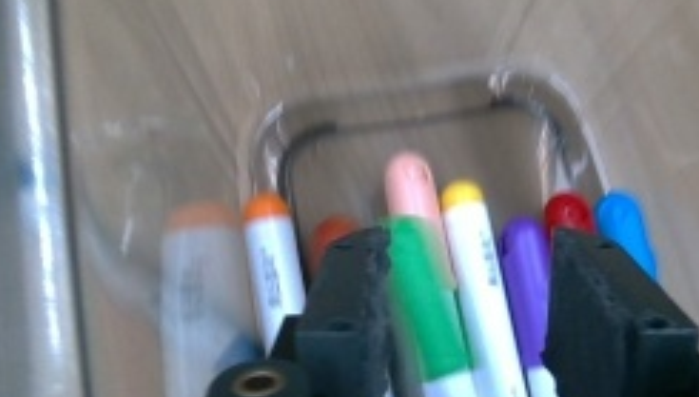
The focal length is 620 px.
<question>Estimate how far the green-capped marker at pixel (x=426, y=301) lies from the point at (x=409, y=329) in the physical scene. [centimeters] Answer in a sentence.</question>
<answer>I'd say 0.9 cm.</answer>
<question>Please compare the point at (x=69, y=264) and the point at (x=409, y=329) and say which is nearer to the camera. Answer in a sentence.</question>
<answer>The point at (x=409, y=329) is the nearer one.</answer>
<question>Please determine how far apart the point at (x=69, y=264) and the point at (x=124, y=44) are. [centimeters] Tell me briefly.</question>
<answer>Roughly 7.9 cm.</answer>
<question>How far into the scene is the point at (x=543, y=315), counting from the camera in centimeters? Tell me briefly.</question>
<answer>Looks like 18.3 cm.</answer>
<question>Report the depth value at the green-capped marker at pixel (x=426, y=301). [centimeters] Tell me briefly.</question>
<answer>Somewhere near 17.4 cm.</answer>
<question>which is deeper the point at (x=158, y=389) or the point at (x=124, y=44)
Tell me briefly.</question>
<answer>Farther: the point at (x=124, y=44)</answer>
